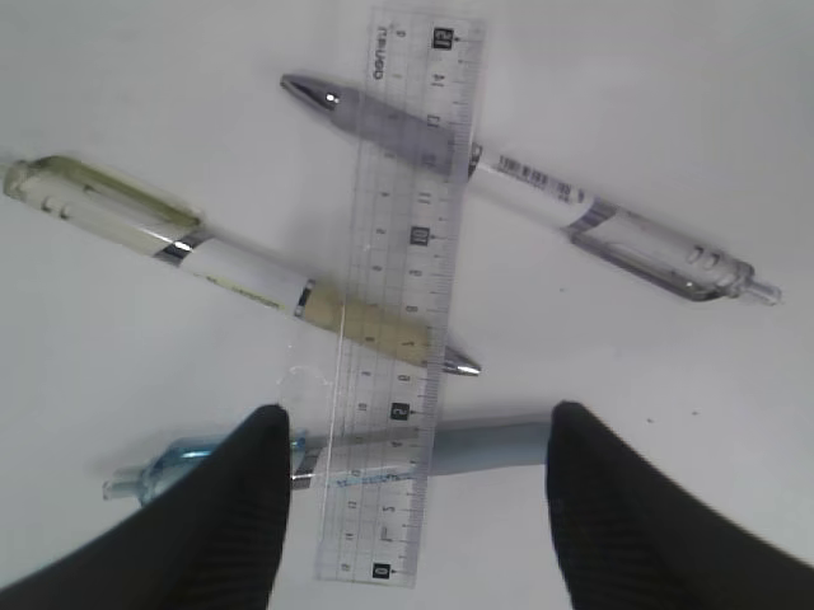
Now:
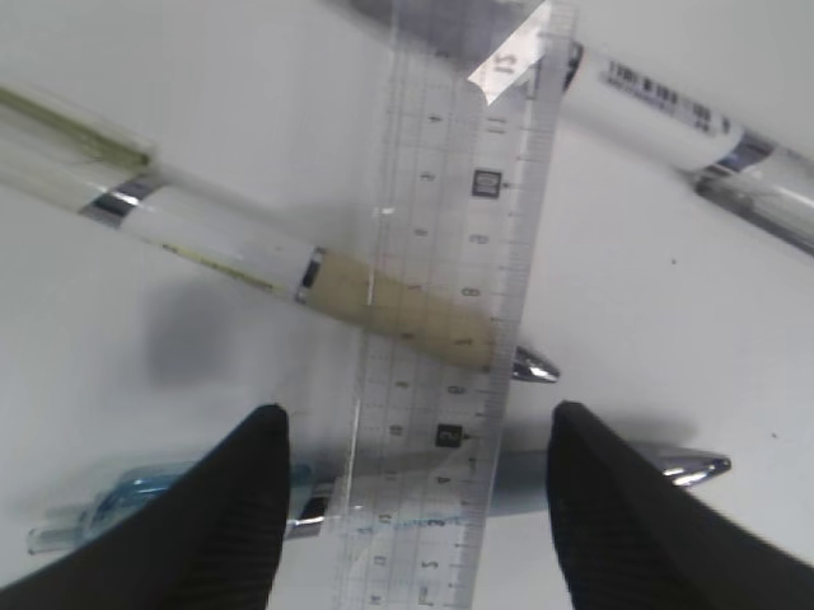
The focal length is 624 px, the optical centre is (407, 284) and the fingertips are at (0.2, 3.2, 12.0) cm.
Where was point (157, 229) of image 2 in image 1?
[203, 267]
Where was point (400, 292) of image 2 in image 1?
[363, 309]
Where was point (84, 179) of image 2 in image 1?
[158, 235]
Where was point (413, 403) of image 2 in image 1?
[374, 387]
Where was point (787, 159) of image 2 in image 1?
[627, 218]
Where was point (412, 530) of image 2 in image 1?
[375, 482]
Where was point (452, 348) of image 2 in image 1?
[400, 348]
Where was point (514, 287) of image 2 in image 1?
[441, 306]
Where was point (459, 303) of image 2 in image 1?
[404, 316]
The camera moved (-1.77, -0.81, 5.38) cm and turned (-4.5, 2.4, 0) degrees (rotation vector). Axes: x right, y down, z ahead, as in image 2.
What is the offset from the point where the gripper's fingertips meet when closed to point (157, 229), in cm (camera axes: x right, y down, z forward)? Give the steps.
Match in image 1: (203, 267)
Lens distortion: small
Without the rotation = (203, 267) rotated by (4.5, -2.4, 0) degrees = (172, 217)
Disparity in x = 172 - 157 = 15 px
Pixels from centre = 172 - 407 = -235 px
Depth = (focal length * move right - pixels from centre * move ahead) / disparity = (624 * (-1.77) - (-235) * 5.38) / 15 = (-1104.48 - (-1264.3)) / 15 = 159.82 / 15 = 10.7 cm
Right of the camera = (x - centre x) * depth / focal length = (157 - 407) * 10.7 / 624 = -4.3 cm
Down from the camera = (y - centre y) * depth / focal length = (229 - 284) * 10.7 / 624 = -0.9 cm
From the fingertips = (right, down, depth) - fingertips = (-4.3, -0.9, 10.7) - (0.2, 3.2, 12.0) = (-4.5, -4.1, -1.3) cm
Between the fingers? no
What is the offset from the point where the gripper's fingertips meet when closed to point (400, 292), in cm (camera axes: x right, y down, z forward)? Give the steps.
Match in image 1: (363, 309)
Lens distortion: small
Without the rotation = (363, 309) rotated by (4.5, -2.4, 0) degrees = (337, 260)
Disparity in x = 337 - 400 = -63 px
Pixels from centre = 337 - 407 = -70 px
Depth = (focal length * move right - pixels from centre * move ahead) / disparity = (624 * (-1.77) - (-70) * 5.38) / (-63) = (-1104.48 - (-376.6)) / (-63) = -727.88 / (-63) = 11.6 cm
Right of the camera = (x - centre x) * depth / focal length = (400 - 407) * 11.6 / 624 = -0.1 cm
Down from the camera = (y - centre y) * depth / focal length = (292 - 284) * 11.6 / 624 = 0.1 cm
From the fingertips = (right, down, depth) - fingertips = (-0.1, 0.1, 11.6) - (0.2, 3.2, 12.0) = (-0.3, -3.1, -0.4) cm
Between the fingers? no
